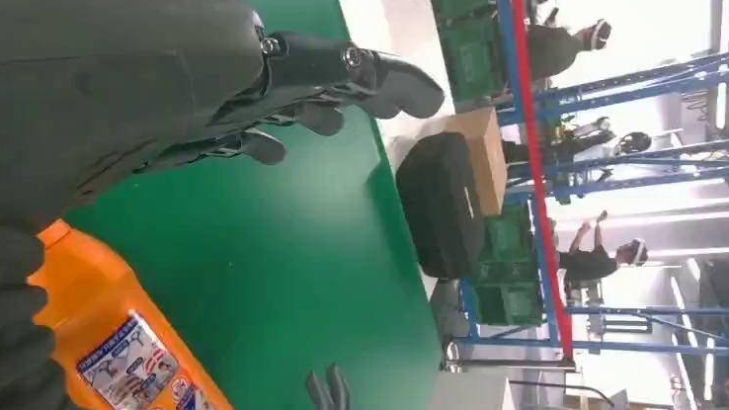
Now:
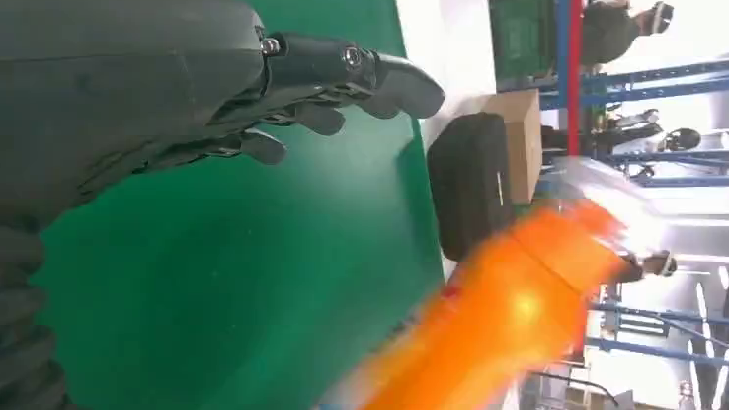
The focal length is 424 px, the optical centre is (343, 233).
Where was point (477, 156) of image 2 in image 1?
[443, 174]
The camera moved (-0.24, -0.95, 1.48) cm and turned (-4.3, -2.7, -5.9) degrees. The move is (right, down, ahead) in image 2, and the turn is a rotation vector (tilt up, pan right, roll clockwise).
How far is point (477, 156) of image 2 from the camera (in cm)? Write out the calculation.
Match in image 1: (443, 174)
Lens distortion: small
Corrected for the turn = (443, 174) rotated by (4.3, 2.7, 5.9) degrees = (473, 152)
Disparity in x = 473 - 477 = -4 px, too small to triangulate
Depth: about 70.4 cm
